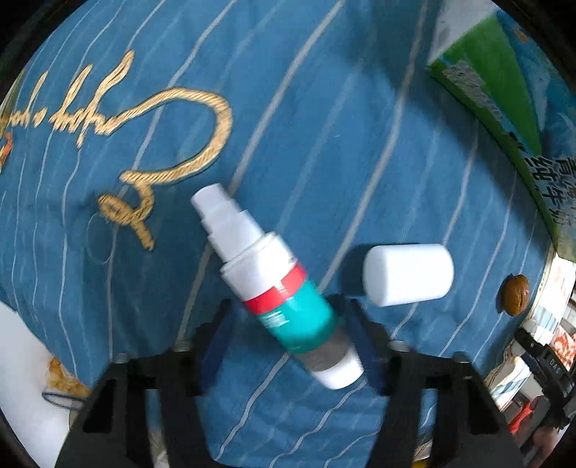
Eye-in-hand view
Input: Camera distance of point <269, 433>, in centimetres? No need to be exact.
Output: 15 centimetres.
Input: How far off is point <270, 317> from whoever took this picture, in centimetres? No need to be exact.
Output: 10 centimetres.
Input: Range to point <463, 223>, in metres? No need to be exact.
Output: 0.12 metres.
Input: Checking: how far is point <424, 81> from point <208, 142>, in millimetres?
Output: 143 millimetres.
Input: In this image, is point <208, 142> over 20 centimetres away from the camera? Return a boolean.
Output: False
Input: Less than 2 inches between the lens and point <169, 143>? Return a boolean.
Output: False
